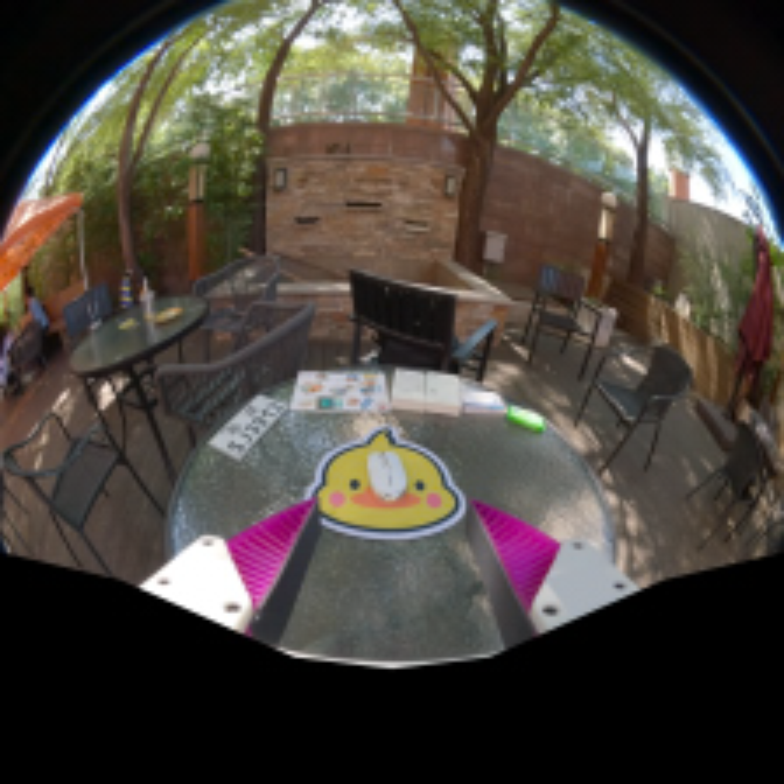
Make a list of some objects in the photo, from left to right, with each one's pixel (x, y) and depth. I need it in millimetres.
- black patio chair: [194, 393], 991 mm
- lamp post: [197, 169], 2006 mm
- white paper sign: [260, 414], 576 mm
- sticker sheet: [313, 390], 665 mm
- yellow duck mouse pad: [383, 484], 445 mm
- white computer mouse: [386, 470], 466 mm
- black patio chair: [414, 327], 1151 mm
- round glass table: [414, 600], 317 mm
- open white book: [414, 390], 661 mm
- green highlighter: [523, 418], 625 mm
- black patio chair: [558, 302], 3704 mm
- lamp post: [607, 218], 2764 mm

